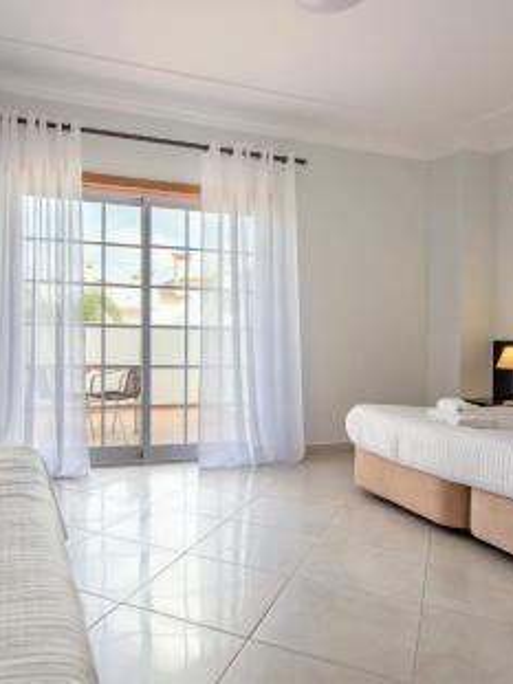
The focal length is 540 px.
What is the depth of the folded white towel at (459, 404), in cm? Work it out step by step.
Edges: (435, 405), (479, 407)
Actual size ≈ 26.5 cm
Apparent size = √((479 − 435)² + (407 − 405)²) = 44 px
Depth = focal length × actual size ÷ apparent size = 540 × 26.5 ÷ 44 = 325.2 cm
